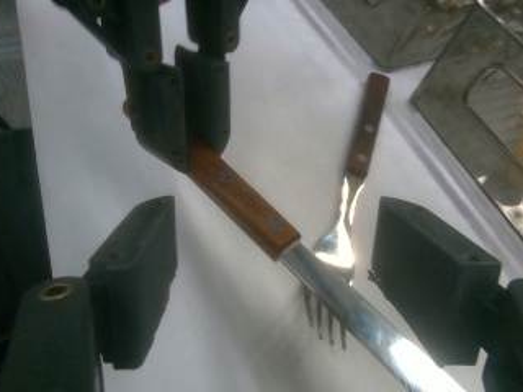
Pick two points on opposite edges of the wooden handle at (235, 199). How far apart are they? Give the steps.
Actual size ≈ 1.3 cm
Endpoints: (224, 211), (248, 187)
Size in pixels = √((248 - 224)² + (211 - 187)²) = 34 px
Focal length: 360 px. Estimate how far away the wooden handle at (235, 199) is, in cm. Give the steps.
Distance = focal length · actual size / size in pixels = 360 · 1.3 / 34 = 13.8 cm
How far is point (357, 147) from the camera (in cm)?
21.9
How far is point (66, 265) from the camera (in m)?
0.165
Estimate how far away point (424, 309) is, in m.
0.080
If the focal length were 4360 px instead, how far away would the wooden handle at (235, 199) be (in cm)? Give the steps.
Distance = focal length · actual size / size in pixels = 4360 · 1.3 / 34 = 166.7 cm
